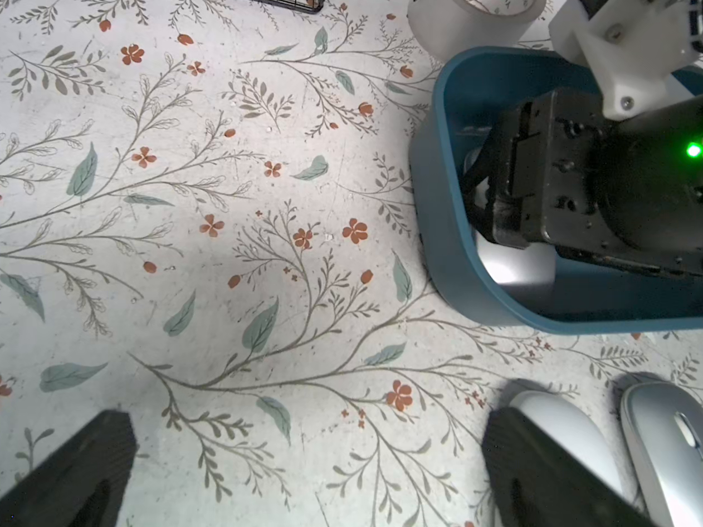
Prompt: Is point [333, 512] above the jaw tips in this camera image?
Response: no

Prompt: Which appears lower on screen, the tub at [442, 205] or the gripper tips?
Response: the gripper tips

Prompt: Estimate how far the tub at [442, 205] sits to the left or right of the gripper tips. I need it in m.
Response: right by 0.077 m

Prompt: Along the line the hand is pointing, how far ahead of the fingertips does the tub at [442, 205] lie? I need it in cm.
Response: 12.7 cm

